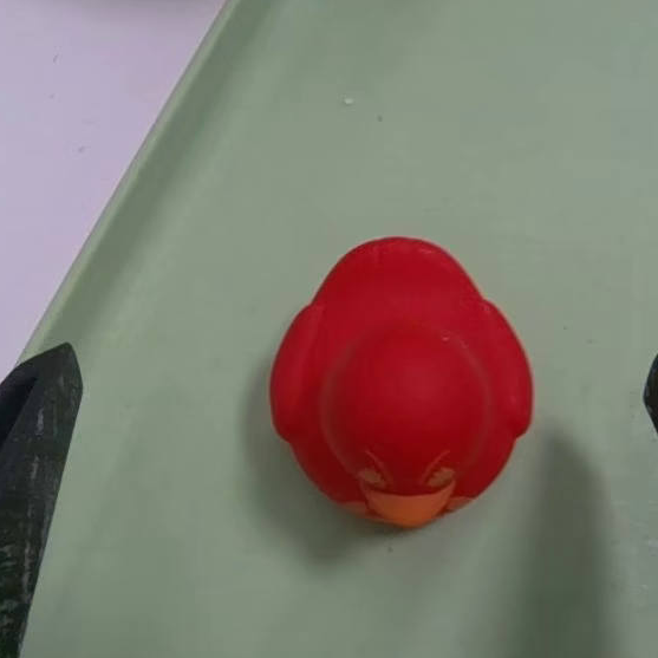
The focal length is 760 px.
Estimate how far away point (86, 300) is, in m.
0.160
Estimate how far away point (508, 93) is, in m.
0.171
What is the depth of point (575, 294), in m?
0.155
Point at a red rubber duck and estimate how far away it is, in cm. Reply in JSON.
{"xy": [402, 377], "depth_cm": 11.0}
